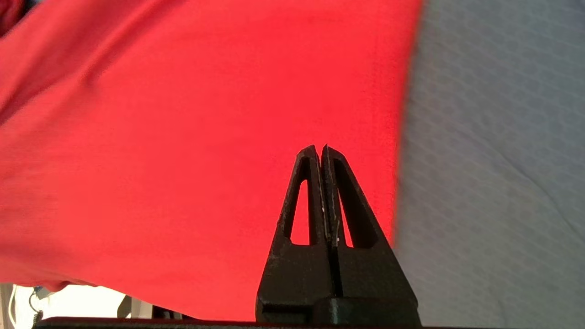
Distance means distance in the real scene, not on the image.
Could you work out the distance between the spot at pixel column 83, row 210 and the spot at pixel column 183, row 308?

Around 138 mm

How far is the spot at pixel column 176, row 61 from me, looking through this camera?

Around 225 mm

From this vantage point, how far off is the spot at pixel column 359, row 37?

Around 179 mm

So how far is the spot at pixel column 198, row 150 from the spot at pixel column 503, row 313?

Around 241 mm

